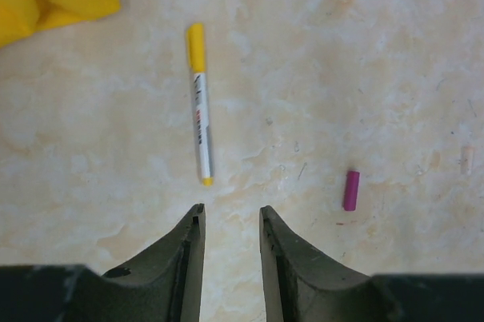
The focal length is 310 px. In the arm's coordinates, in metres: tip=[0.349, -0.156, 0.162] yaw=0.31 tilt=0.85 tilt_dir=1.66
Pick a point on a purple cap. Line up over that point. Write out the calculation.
Purple cap: pixel (353, 176)
Spot straight below the gripper: (198, 188)
Error right in the picture ≈ 0.158 m
Error up in the picture ≈ 0.008 m
Picture right, in the arm's axes = (cos(yaw), sin(yaw)) = (cos(0.31), sin(0.31)) = (0.952, 0.305)
Picture up, in the arm's axes = (-sin(yaw), cos(yaw)) = (-0.305, 0.952)
Move = error right × picture right + error up × picture up = 0.158 × (0.952, 0.305) + 0.008 × (-0.305, 0.952) = (0.148, 0.056) m
New position = tip + move = (0.349, -0.156) + (0.148, 0.056) = (0.497, -0.100) m
Length of the move = √(0.148² + 0.056²) = 0.158 m
Lined up before the move (within 0.02 m)? 0.158 ≥ 0.02, so no
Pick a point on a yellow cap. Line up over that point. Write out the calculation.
Yellow cap: pixel (194, 33)
Spot straight below the gripper: (198, 188)
Error right in the picture ≈ -0.005 m
Error up in the picture ≈ 0.134 m
Picture right, in the arm's axes = (cos(yaw), sin(yaw)) = (cos(0.31), sin(0.31)) = (0.952, 0.305)
Picture up, in the arm's axes = (-sin(yaw), cos(yaw)) = (-0.305, 0.952)
Move = error right × picture right + error up × picture up = -0.005 × (0.952, 0.305) + 0.134 × (-0.305, 0.952) = (-0.046, 0.126) m
New position = tip + move = (0.349, -0.156) + (-0.046, 0.126) = (0.303, -0.030) m
Length of the move = √((-0.046)² + 0.126²) = 0.134 m
Lined up before the move (within 0.02 m)? 0.134 ≥ 0.02, so no
